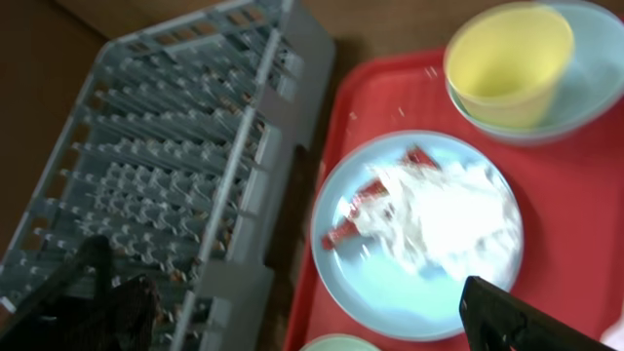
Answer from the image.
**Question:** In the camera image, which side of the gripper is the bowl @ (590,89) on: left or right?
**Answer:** Right.

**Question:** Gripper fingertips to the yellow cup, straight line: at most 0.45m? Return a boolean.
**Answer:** True

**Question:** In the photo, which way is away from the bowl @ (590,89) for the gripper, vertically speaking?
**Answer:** Down.

